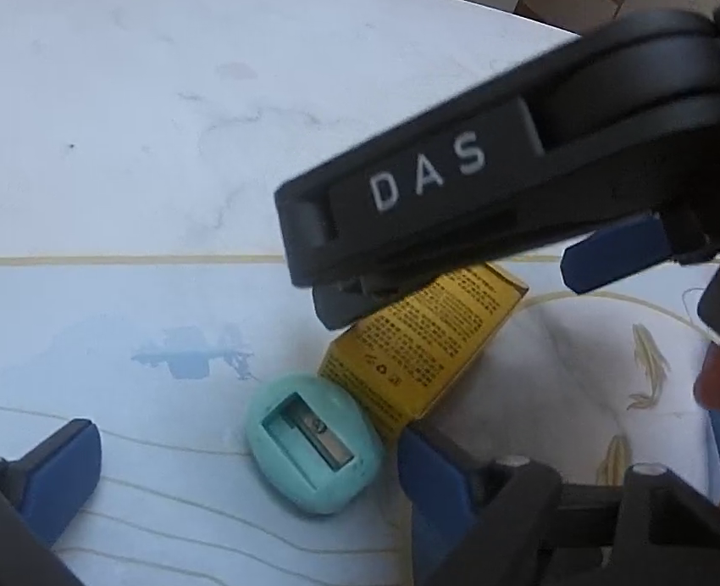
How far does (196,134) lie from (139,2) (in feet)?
0.45

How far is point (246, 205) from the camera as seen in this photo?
0.792ft

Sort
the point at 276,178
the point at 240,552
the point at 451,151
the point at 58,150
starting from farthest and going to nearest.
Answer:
the point at 276,178
the point at 58,150
the point at 240,552
the point at 451,151

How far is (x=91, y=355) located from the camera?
175mm

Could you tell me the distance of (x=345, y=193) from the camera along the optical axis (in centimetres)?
10.3

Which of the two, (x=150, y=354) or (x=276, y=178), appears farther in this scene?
(x=276, y=178)

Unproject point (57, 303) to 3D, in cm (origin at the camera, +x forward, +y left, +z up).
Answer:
(18.3, 9.5, -0.3)

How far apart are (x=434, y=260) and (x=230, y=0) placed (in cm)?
32.3

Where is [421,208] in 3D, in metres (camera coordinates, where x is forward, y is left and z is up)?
(0.095, -0.009, 0.013)

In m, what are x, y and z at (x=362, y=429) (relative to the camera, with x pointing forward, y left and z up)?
(0.160, -0.001, -0.035)

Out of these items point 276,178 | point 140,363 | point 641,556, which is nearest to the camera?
point 641,556

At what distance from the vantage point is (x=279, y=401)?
6.35 inches

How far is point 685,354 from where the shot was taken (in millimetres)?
275

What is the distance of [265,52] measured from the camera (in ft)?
1.08

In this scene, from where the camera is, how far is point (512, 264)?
0.27m

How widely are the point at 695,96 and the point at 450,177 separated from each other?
0.04 m

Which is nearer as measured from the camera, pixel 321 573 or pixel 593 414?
pixel 321 573

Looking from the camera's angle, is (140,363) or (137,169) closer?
(140,363)

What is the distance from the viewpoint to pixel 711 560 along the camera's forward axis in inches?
2.68

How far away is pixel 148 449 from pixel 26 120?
0.16 meters

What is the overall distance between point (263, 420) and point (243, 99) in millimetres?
183

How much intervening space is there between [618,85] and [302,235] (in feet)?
0.19

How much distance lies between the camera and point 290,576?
0.15 metres
